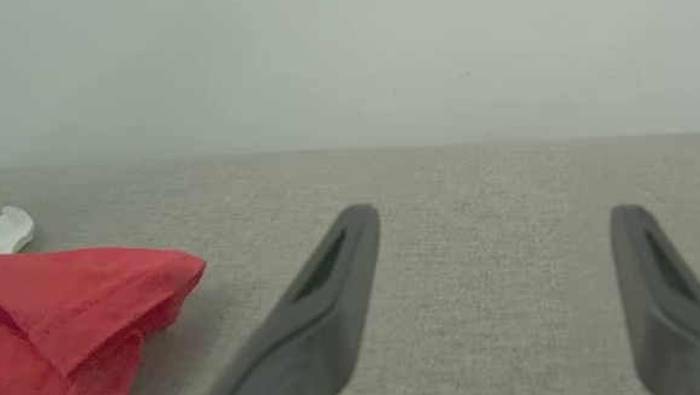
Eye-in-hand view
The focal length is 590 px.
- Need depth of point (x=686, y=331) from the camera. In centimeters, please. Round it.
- 7 cm.
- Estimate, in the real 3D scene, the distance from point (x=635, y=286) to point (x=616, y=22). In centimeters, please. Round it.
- 49 cm.
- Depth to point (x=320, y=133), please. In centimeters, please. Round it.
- 63 cm.
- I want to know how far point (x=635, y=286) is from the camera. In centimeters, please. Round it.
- 8 cm.
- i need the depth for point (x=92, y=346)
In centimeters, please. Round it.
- 21 cm.
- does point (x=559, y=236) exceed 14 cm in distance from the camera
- Yes.
